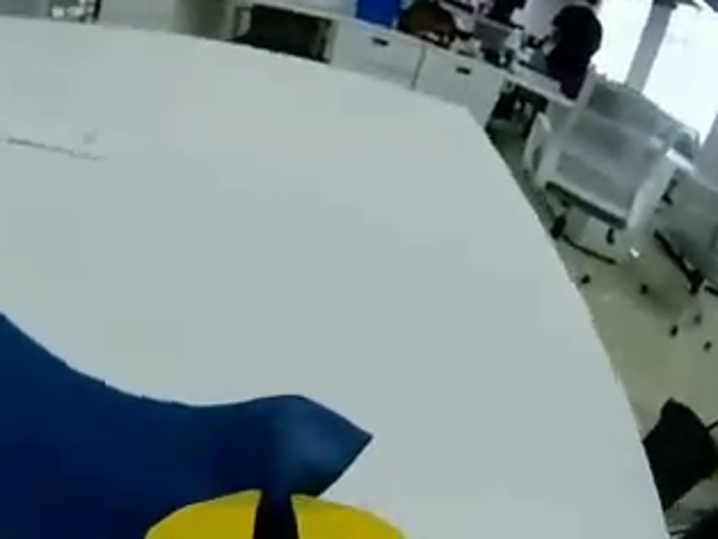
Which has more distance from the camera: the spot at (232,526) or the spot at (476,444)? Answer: the spot at (476,444)
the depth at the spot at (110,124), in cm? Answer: 43.0 centimetres
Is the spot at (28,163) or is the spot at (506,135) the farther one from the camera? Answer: the spot at (506,135)
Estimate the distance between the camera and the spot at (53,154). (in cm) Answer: 35.4 centimetres
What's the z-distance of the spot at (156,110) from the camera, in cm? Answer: 48.8 centimetres
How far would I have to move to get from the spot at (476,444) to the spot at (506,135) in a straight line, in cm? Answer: 318.4 centimetres
